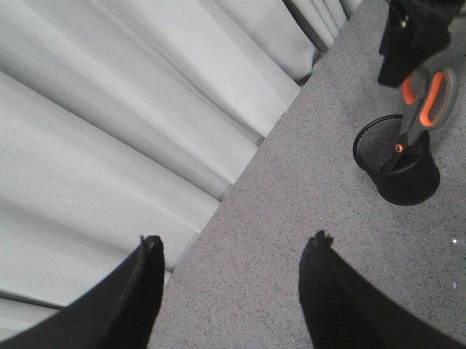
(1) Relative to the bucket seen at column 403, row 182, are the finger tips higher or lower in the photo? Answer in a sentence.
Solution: In the photo, the finger tips appear lower than the bucket seen at column 403, row 182.
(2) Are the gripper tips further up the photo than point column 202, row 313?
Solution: Yes.
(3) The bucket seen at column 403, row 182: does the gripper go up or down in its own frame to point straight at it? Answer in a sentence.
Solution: For pointing at the bucket seen at column 403, row 182, the required vertical shift in the end effector's frame is down.
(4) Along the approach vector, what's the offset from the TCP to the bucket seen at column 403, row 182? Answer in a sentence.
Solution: Counting only the direction the gripper points, the bucket seen at column 403, row 182 is ahead of the jaw tips by 303 mm.
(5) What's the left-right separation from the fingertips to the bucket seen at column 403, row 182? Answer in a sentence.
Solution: The side-to-side move that centers the gripper on the bucket seen at column 403, row 182 is 212 mm to the right.
